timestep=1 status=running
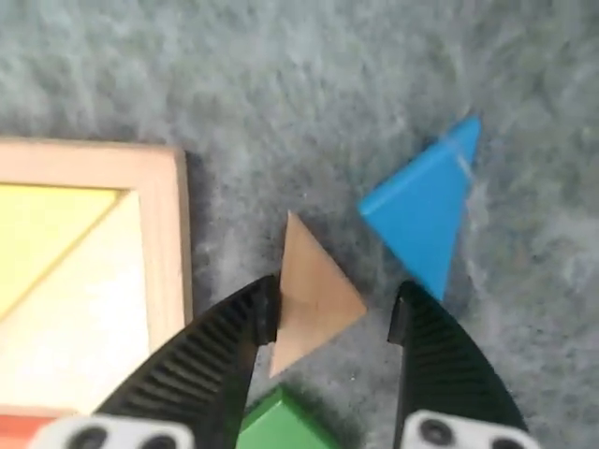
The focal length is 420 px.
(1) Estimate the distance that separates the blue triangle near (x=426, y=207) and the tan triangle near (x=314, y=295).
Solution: 3.9 centimetres
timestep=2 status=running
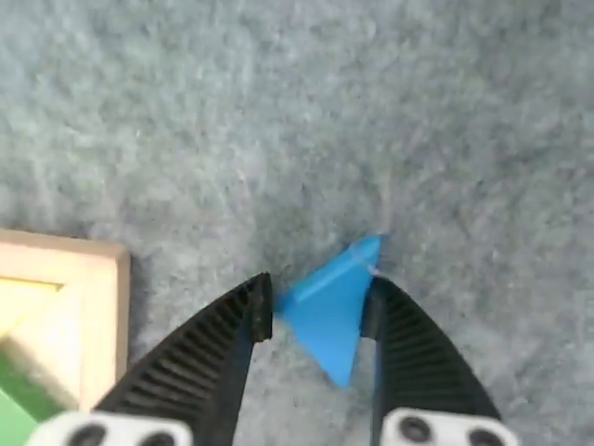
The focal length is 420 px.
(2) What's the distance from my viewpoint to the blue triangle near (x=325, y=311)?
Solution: 12.0 centimetres
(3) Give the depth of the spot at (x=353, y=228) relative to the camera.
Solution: 11.7 centimetres
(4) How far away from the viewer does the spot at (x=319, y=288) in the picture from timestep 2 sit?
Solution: 12.0 centimetres
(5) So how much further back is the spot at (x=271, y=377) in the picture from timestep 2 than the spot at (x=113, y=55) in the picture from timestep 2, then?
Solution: 2.8 centimetres
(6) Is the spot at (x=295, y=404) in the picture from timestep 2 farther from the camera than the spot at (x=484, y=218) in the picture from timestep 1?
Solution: yes
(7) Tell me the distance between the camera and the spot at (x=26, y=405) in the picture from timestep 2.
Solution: 12.6 centimetres
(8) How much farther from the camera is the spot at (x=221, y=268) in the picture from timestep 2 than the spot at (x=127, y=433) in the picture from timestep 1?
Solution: 5.0 centimetres
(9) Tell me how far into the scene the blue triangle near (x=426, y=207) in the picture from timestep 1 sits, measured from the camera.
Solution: 10.5 centimetres
